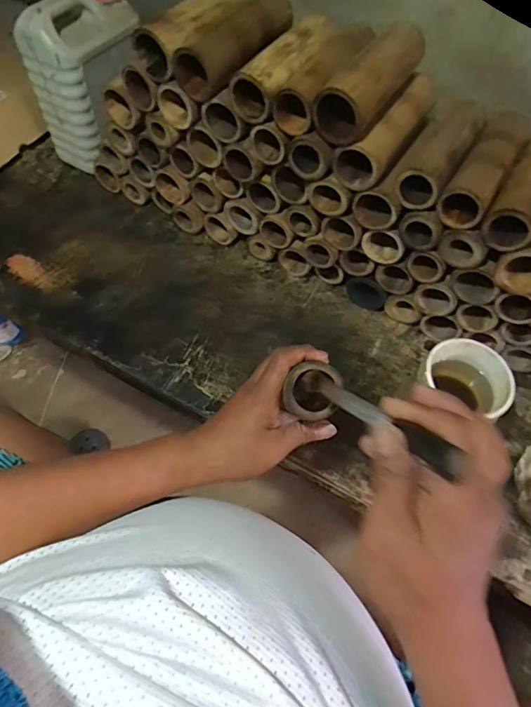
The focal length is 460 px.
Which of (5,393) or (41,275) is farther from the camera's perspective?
(5,393)

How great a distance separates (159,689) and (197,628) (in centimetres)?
3.4

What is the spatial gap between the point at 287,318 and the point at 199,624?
46.1cm

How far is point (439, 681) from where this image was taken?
0.852 feet

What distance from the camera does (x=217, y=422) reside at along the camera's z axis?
42.2 cm

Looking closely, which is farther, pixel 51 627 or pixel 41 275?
pixel 41 275

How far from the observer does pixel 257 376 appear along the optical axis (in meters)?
0.423

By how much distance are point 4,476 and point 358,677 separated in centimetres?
29.6

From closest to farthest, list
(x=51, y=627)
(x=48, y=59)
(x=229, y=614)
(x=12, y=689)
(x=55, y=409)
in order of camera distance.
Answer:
(x=12, y=689) → (x=51, y=627) → (x=229, y=614) → (x=48, y=59) → (x=55, y=409)

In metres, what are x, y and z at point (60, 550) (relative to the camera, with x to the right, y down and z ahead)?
(-0.150, 0.144, 0.340)

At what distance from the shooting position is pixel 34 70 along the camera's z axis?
0.671 metres

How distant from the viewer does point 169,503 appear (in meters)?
0.406

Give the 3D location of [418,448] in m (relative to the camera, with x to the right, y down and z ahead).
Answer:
(0.079, 0.049, 0.240)

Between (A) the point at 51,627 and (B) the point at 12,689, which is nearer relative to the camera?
(B) the point at 12,689

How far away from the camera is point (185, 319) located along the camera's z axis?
66.0 centimetres

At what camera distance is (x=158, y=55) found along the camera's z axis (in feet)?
1.867

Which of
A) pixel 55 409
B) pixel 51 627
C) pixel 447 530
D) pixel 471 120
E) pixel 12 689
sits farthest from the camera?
pixel 55 409

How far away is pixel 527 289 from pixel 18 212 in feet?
2.426

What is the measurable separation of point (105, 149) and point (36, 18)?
17.4 centimetres

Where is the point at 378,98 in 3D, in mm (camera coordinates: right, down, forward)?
(118, -265, 482)

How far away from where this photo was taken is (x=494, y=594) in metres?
0.879

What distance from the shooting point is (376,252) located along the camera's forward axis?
1.988 feet

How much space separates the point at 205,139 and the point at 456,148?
0.307 m
